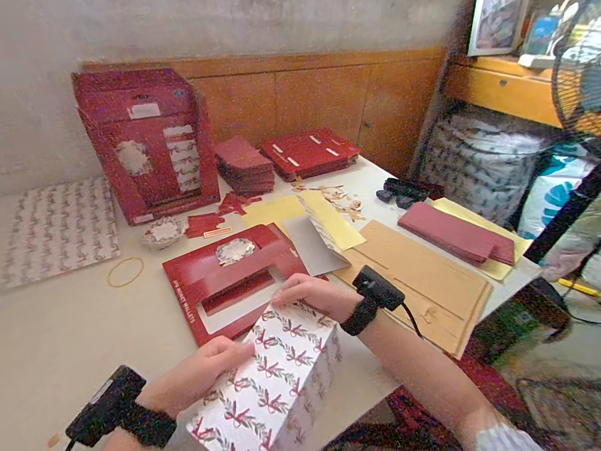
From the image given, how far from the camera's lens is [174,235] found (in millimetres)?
532

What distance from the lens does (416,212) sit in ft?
2.176

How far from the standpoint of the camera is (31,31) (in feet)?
1.744

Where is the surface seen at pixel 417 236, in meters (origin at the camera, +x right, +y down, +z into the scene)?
(0.260, 0.025, 0.594)

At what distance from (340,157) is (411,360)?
0.621 m

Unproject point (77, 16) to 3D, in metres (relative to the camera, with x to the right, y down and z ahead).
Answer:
(-0.461, -0.433, 0.556)

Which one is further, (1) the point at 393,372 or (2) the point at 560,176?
(2) the point at 560,176

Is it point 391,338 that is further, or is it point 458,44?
point 458,44

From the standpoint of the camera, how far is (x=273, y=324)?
1.105ft

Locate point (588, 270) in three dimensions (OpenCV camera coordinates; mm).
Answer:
(1206, 189, 1121)

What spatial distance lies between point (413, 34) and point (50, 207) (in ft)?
4.451

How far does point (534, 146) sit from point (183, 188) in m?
1.432

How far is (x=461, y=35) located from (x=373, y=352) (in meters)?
1.353

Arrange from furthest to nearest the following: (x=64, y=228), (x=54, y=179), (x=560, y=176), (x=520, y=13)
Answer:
(x=520, y=13) → (x=560, y=176) → (x=54, y=179) → (x=64, y=228)

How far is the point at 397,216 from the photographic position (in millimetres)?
655

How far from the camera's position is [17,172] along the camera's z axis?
61.6 cm

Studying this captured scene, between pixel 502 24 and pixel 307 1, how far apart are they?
1109 mm

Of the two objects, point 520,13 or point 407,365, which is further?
point 520,13

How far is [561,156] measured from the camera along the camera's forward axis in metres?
1.136

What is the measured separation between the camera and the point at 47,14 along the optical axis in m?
0.529

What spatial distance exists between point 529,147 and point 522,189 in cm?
19.1

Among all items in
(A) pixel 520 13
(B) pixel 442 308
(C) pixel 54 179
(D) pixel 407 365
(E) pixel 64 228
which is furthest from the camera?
(A) pixel 520 13

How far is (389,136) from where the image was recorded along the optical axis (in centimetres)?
140.0
